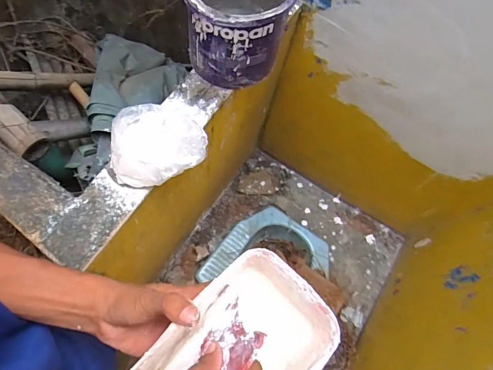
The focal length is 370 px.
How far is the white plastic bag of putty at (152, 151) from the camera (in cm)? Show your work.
Edge pixels: (110, 144), (207, 144)
Actual span ~ 16.3 cm
Span in pixels = 207 - 110 = 97 px
Depth = focal length * actual span / span in pixels = 370 * 16.3 / 97 = 62.2 cm
